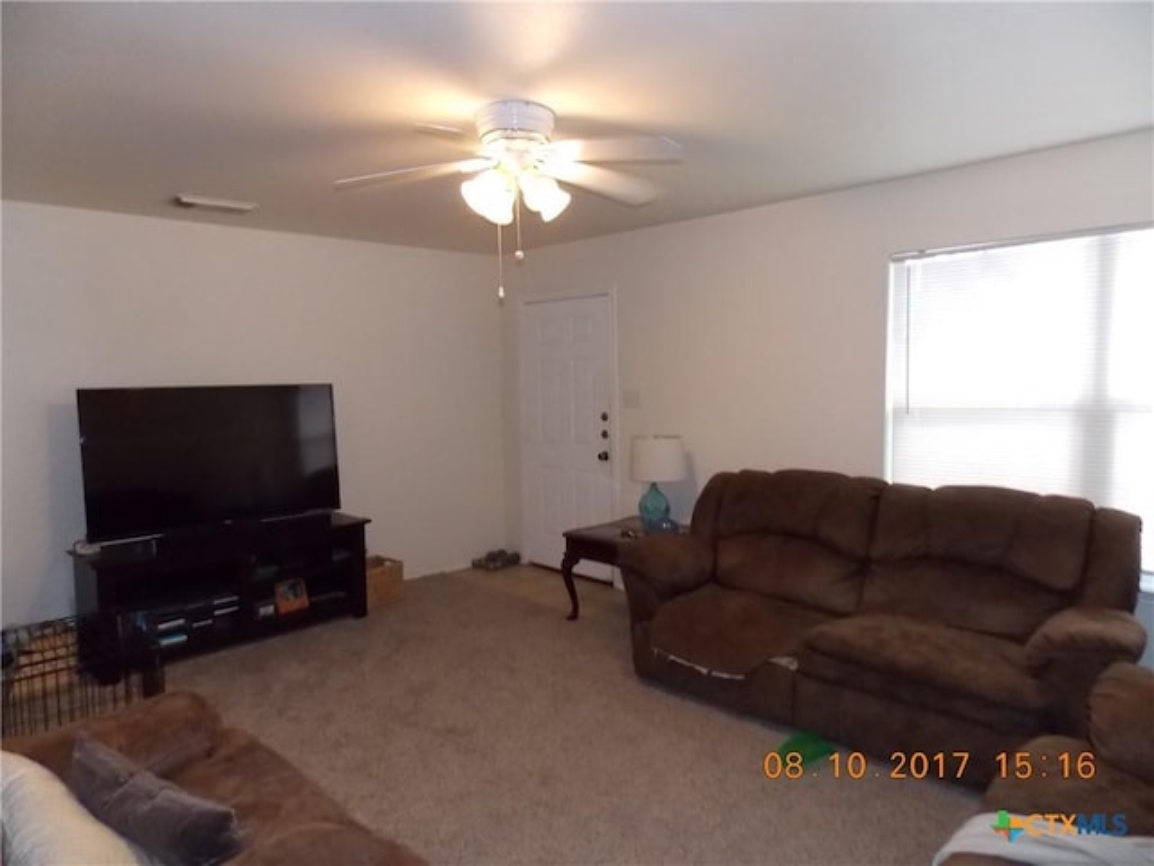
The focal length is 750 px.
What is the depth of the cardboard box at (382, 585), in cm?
488.3
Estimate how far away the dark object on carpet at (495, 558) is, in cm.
581.2
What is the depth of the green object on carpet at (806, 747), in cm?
291.4
